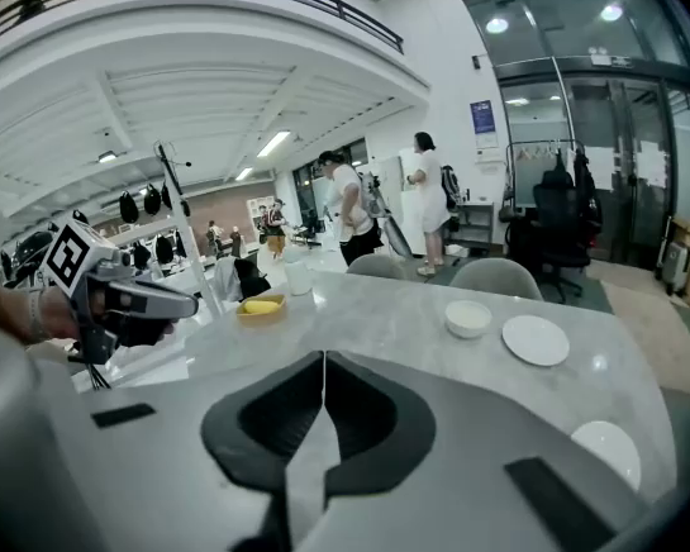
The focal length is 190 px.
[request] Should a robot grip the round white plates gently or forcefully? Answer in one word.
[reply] Gently
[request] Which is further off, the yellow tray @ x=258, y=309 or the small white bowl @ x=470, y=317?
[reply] yellow tray
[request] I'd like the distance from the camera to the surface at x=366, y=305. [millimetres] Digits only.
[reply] 582
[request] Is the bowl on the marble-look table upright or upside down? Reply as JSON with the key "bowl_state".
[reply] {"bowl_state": "upright"}
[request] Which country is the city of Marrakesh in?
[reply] Morocco
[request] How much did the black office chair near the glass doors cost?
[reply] Can't tell from the photo
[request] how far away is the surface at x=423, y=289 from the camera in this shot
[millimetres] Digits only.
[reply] 610
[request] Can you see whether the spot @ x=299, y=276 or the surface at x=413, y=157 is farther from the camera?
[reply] surface at x=413, y=157
